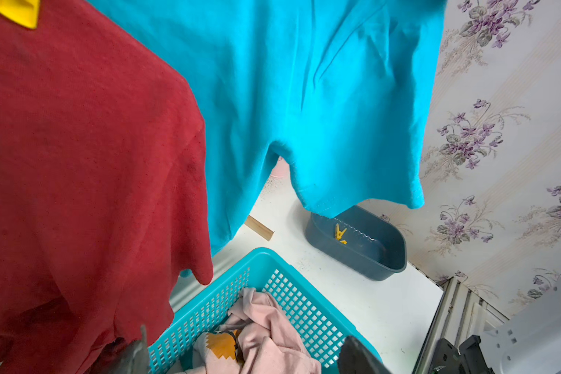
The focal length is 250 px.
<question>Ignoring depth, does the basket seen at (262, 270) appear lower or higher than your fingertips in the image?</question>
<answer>higher</answer>
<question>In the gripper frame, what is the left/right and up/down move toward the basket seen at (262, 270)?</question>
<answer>0.033 metres to the right, then 0.212 metres down</answer>
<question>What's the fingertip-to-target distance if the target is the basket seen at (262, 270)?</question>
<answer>roughly 0.368 metres</answer>
